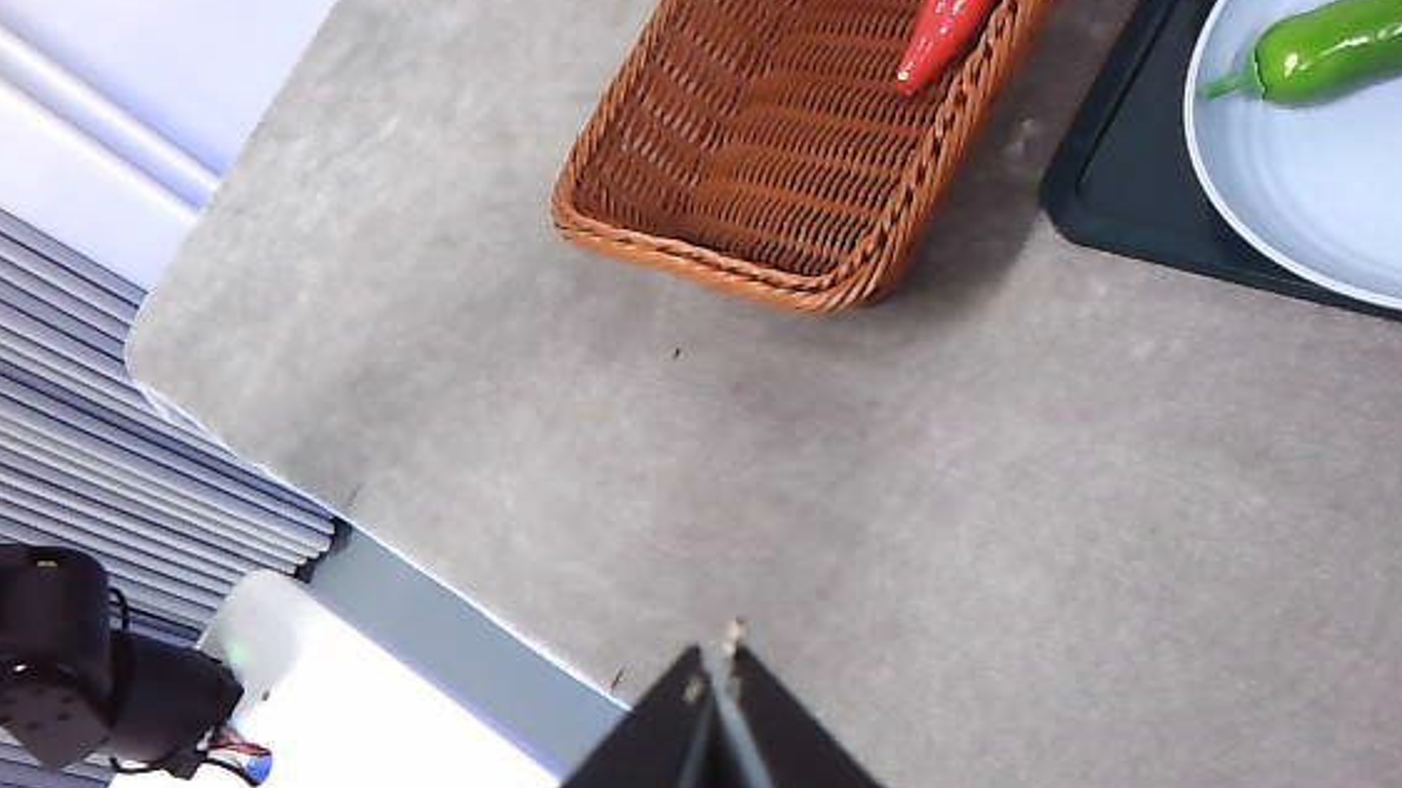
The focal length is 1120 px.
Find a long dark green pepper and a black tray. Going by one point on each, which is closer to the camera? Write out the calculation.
Long dark green pepper: at (1370, 33), depth ~ 38.4 cm
Black tray: at (1121, 163), depth ~ 44.7 cm
Depths: 38.4 < 44.7
Closer: long dark green pepper
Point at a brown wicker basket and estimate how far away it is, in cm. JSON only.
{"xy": [747, 140], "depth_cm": 55.1}
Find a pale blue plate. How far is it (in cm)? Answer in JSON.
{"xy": [1370, 213], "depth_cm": 38.8}
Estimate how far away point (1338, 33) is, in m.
0.39
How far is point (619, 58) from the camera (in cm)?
64.2
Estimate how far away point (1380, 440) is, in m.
0.36
